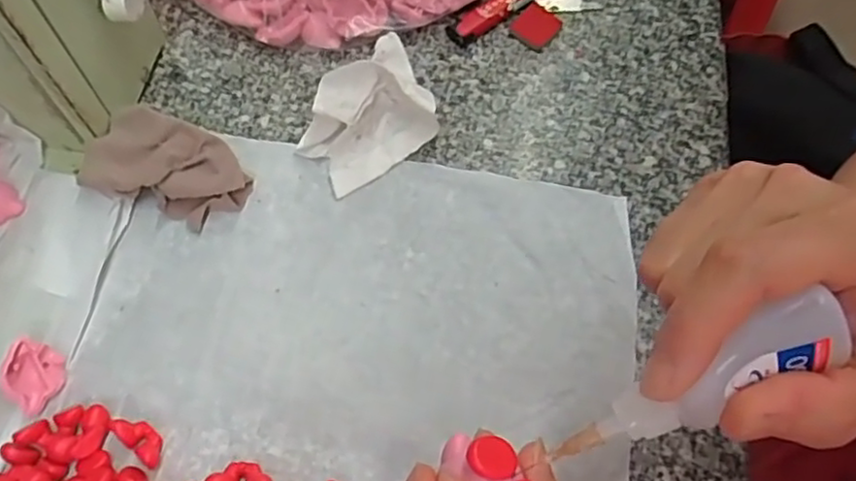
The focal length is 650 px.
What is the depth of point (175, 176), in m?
0.36
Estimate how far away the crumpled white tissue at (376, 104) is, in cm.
40.7
